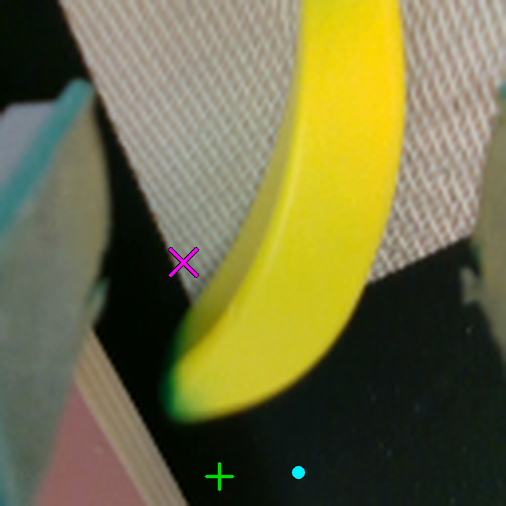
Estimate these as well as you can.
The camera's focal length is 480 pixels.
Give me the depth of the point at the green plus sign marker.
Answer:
About 145 mm.
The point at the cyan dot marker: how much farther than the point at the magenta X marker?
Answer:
About 26 mm.
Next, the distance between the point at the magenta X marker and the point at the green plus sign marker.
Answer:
About 55 mm.
